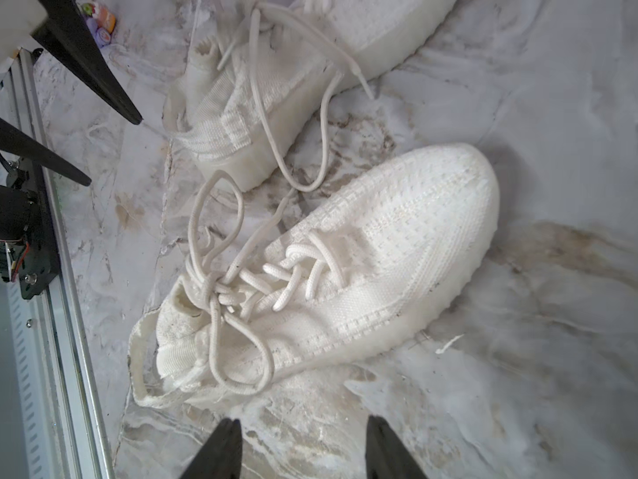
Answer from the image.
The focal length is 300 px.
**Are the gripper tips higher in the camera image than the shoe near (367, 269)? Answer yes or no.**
No.

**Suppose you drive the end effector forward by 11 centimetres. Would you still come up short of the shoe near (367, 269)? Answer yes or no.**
no

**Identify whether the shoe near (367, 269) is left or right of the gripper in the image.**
The shoe near (367, 269) lies to the gripper's right.

